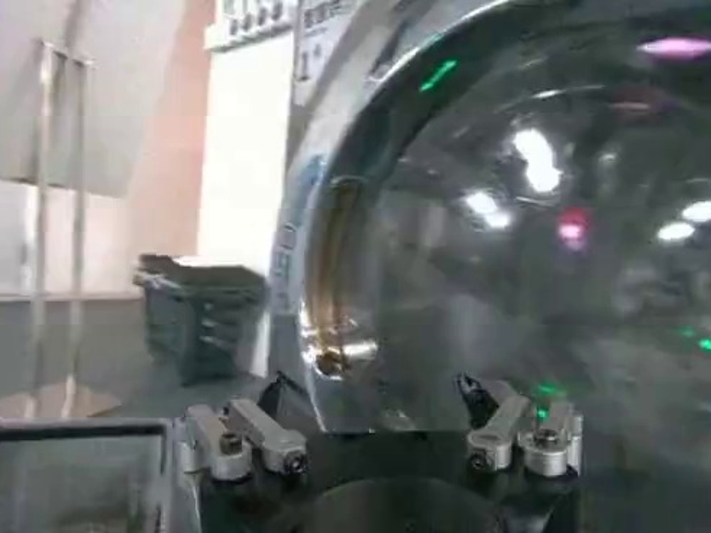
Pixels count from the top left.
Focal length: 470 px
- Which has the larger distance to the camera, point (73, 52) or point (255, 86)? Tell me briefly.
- Point (255, 86) is further away.
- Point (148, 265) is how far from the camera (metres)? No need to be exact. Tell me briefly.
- It's 1.8 metres away.
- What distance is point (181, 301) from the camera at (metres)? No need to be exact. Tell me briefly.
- That's 1.6 metres.
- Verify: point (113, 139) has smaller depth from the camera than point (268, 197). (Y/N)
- Y.
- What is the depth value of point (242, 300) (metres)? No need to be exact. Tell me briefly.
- About 1.8 metres from the camera.
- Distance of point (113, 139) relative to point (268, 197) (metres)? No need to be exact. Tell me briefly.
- Roughly 0.6 metres.
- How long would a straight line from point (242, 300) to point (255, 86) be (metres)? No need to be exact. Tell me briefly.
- That's roughly 0.9 metres.
